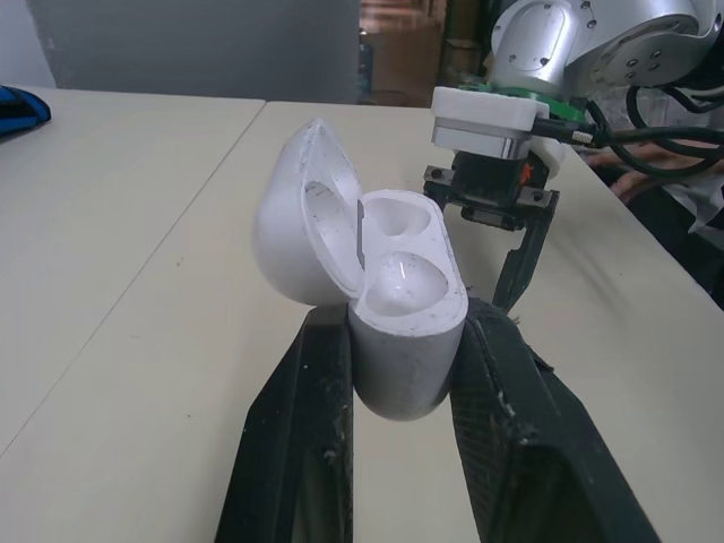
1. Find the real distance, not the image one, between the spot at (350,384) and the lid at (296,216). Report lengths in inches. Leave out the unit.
1.0
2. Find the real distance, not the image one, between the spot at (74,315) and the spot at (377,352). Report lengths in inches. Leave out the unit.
10.4
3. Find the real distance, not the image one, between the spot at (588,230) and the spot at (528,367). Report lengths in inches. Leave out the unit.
14.2
